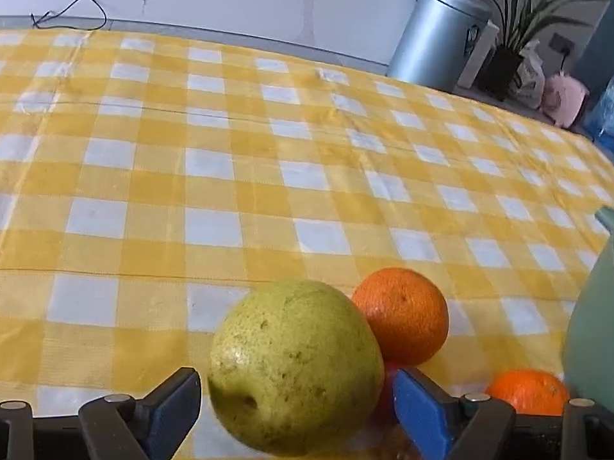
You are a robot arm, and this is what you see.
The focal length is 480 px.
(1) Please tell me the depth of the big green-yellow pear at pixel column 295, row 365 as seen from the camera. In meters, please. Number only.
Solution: 0.144
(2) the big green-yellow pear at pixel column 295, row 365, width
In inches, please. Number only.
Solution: 2.3
